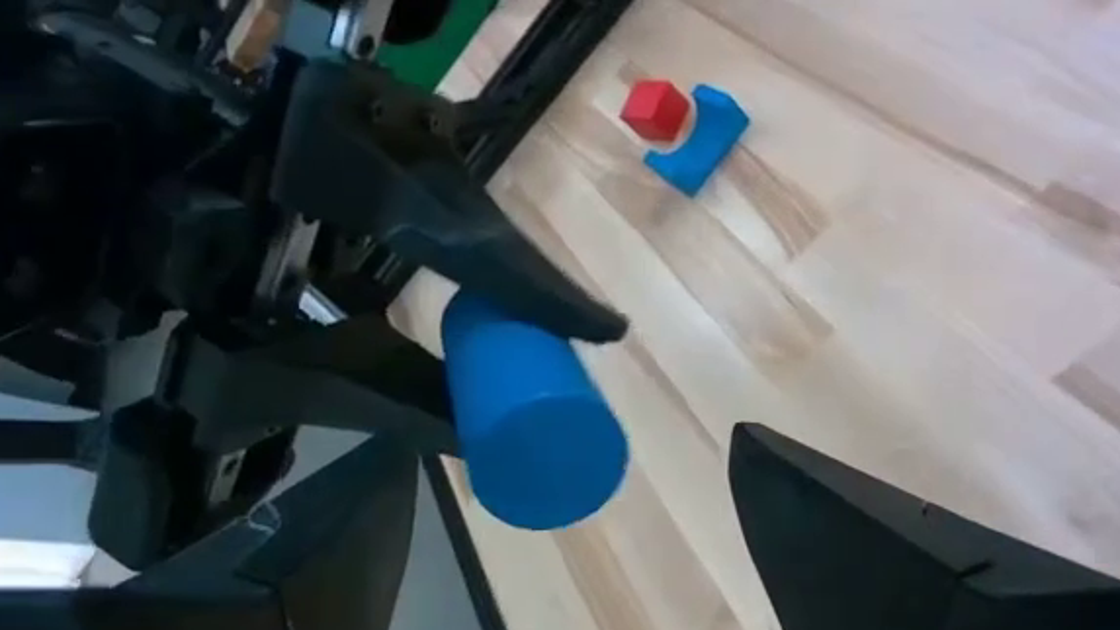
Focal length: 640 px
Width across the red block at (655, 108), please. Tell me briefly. roughly 4.2 centimetres
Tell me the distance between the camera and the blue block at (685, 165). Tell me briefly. Roughly 40.3 centimetres from the viewpoint.
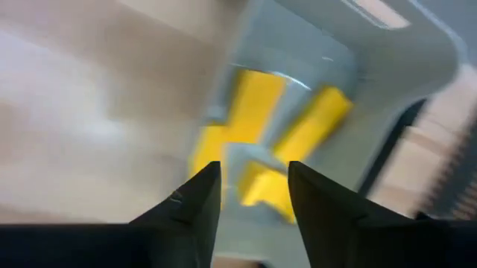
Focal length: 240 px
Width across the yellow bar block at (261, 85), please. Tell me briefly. roughly 3.2 centimetres
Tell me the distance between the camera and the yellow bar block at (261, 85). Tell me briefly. Roughly 18.5 centimetres from the viewpoint.
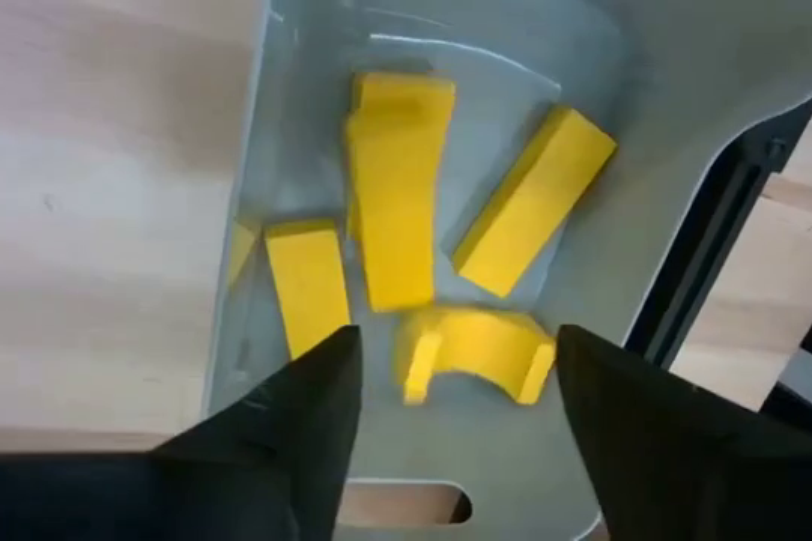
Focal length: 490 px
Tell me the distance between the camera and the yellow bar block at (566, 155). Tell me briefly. Roughly 18.8 centimetres from the viewpoint.
